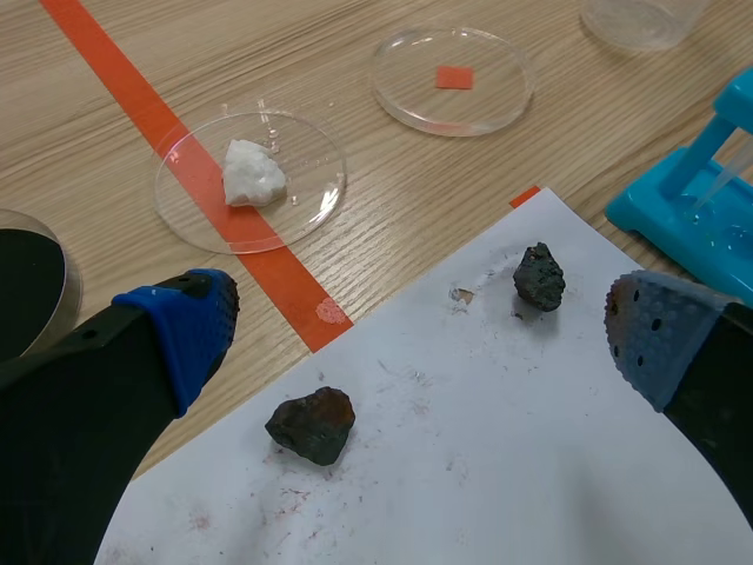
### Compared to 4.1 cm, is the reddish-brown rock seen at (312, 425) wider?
Nope

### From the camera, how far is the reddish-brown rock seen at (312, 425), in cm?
Approx. 14.9 cm

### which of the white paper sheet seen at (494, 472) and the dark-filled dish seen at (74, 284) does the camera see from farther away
The dark-filled dish

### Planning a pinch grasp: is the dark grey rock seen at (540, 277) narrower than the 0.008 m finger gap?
Nope

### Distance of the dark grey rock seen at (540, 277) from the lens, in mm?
Approx. 179 mm

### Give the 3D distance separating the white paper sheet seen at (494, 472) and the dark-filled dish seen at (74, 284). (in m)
Approx. 0.180 m

